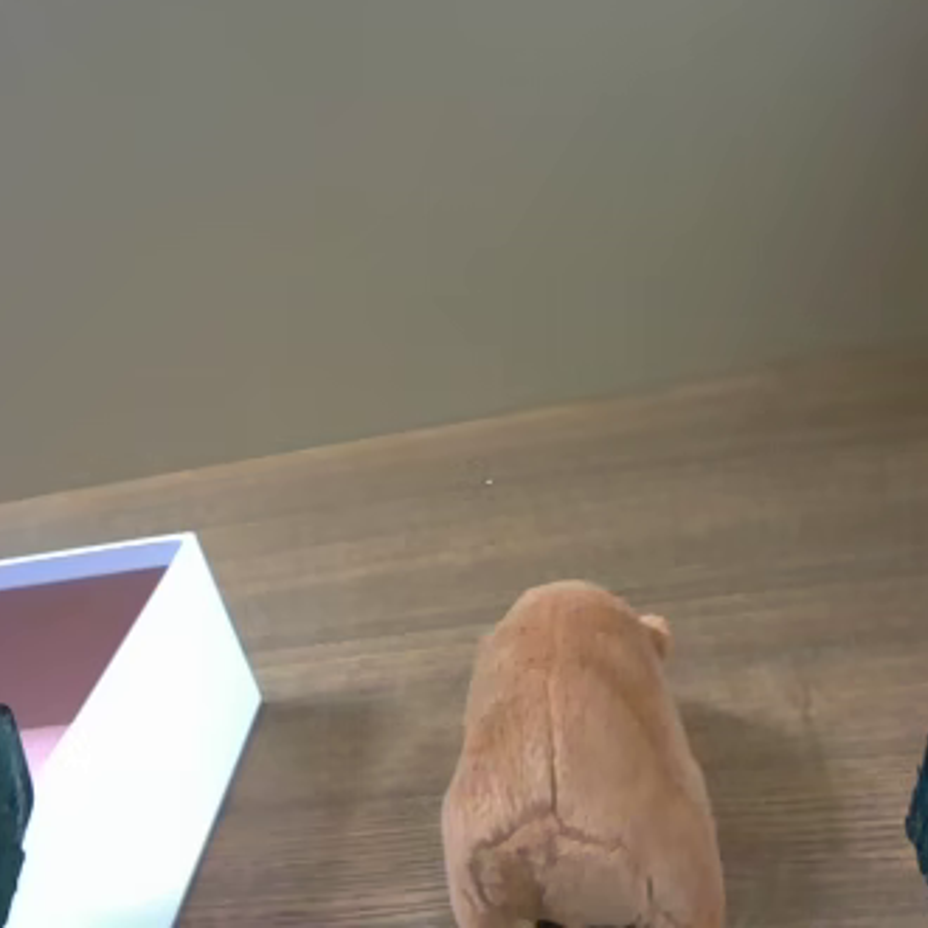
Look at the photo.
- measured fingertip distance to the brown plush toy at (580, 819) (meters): 0.167
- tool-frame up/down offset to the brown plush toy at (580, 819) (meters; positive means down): 0.127
